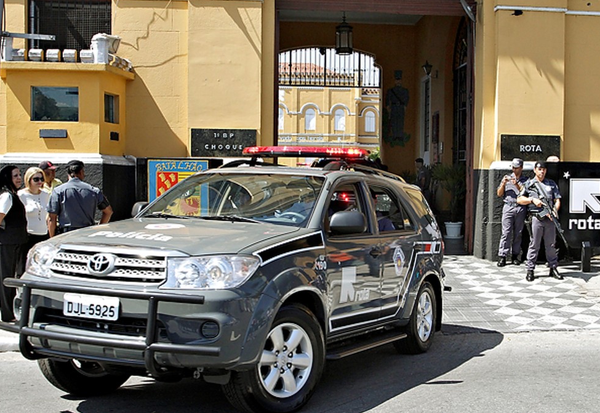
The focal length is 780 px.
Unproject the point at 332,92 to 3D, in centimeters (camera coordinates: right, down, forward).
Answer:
(279, -975, 6674)

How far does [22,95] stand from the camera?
42.4 ft

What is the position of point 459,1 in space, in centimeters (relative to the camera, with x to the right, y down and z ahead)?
(298, -383, 1463)

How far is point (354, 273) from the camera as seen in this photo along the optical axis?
6570 millimetres

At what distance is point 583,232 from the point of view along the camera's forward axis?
45.7ft

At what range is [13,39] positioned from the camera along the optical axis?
13.4m

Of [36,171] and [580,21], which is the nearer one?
[36,171]

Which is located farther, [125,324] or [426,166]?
[426,166]

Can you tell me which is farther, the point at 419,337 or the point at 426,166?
the point at 426,166

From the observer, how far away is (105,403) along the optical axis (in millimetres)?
5999

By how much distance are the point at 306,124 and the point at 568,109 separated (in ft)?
175

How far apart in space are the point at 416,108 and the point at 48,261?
1743cm

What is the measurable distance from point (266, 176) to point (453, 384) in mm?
2424

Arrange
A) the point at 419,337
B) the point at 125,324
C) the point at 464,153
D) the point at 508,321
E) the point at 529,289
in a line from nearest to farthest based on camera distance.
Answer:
1. the point at 125,324
2. the point at 419,337
3. the point at 508,321
4. the point at 529,289
5. the point at 464,153

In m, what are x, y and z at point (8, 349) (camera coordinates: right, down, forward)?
(-2.96, 1.45, 7.94)

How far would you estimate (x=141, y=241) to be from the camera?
17.7 ft

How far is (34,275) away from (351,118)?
6383cm

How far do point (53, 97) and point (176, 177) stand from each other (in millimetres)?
2646

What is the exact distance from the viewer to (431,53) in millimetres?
20180

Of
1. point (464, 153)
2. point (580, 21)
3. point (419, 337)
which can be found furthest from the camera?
point (464, 153)

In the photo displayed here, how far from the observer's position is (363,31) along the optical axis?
70.3ft

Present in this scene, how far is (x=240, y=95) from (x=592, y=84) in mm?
6543

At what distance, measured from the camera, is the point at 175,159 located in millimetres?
12431
